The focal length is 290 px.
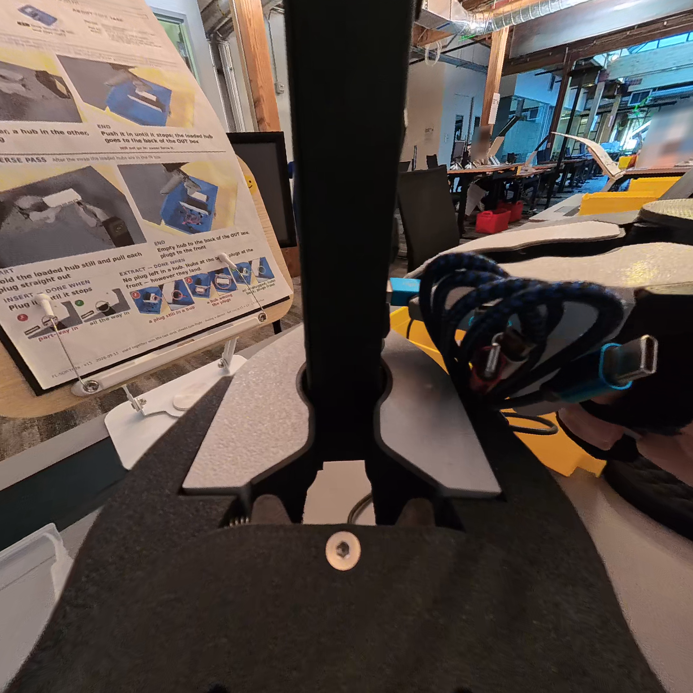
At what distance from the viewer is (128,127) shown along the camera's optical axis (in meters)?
0.315

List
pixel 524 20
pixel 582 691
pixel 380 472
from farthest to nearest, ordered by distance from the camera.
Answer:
pixel 524 20
pixel 380 472
pixel 582 691

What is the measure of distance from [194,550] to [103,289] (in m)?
0.347

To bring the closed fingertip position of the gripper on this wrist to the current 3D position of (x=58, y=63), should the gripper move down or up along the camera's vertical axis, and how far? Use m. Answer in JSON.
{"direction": "up", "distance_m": 0.277}

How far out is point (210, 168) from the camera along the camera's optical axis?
0.364m

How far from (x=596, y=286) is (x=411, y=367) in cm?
5.2

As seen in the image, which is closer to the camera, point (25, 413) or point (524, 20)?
point (25, 413)

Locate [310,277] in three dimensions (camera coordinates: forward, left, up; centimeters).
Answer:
(6.8, 0.8, 1.6)

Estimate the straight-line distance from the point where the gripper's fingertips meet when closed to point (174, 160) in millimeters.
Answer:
350

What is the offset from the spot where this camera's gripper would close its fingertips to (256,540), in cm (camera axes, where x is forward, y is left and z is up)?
(-9.4, 1.5, -4.2)

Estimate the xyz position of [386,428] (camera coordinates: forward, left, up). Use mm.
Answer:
(76, -10, -22)

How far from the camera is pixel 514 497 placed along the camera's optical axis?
0.202ft

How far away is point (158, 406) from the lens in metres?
0.448

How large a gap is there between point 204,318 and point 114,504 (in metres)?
0.329

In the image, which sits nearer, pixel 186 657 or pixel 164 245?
pixel 186 657

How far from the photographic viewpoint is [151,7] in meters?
2.708

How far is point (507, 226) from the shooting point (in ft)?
14.445

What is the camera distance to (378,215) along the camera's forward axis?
0.202ft

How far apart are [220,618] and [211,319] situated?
1.173 ft

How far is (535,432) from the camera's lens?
0.290m

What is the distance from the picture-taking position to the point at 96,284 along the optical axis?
29.5 centimetres

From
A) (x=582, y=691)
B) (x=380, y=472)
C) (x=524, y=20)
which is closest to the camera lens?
(x=582, y=691)

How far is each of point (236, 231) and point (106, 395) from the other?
1.831m

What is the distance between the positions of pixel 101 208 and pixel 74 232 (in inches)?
1.43

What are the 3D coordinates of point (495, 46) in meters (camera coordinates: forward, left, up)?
(4.698, -2.412, 4.850)

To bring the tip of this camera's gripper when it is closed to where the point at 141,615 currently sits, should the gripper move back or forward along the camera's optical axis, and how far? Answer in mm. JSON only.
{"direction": "back", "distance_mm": 102}

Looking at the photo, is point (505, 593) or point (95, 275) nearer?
point (505, 593)
